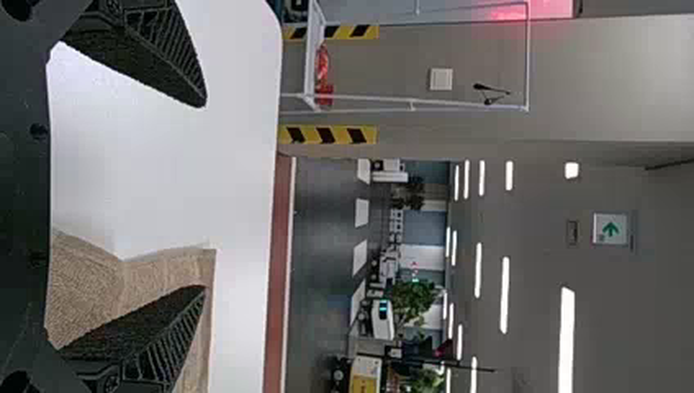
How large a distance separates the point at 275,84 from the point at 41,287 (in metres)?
0.492

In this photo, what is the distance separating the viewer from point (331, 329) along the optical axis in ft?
16.372

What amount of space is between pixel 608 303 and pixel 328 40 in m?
3.060

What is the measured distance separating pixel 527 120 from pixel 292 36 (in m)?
1.474

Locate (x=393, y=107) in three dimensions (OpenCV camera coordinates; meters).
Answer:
(0.268, -0.507, 2.047)

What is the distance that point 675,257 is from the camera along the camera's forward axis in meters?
2.237

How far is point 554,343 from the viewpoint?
13.022 feet

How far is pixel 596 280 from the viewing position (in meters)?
3.151

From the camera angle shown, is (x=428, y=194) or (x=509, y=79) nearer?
(x=509, y=79)

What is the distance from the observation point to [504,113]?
1.953 m

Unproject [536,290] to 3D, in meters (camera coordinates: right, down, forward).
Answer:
(2.474, 1.253, 4.613)

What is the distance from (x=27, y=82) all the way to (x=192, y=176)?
271mm

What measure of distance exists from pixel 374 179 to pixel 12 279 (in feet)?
30.014

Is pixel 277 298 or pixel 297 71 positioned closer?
pixel 297 71

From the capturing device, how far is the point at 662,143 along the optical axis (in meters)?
1.830

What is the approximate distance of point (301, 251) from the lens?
350.5 cm

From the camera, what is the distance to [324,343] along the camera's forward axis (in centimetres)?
464.6

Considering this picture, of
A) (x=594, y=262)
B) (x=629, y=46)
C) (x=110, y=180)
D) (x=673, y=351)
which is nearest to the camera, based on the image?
(x=110, y=180)

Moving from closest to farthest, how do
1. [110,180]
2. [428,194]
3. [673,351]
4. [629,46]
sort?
[110,180]
[629,46]
[673,351]
[428,194]

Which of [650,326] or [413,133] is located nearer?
[413,133]

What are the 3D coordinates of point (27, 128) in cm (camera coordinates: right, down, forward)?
(-8.8, -1.8, 9.6)

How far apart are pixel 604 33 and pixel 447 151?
1.036 metres

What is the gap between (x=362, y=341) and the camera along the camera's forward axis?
252.28 inches
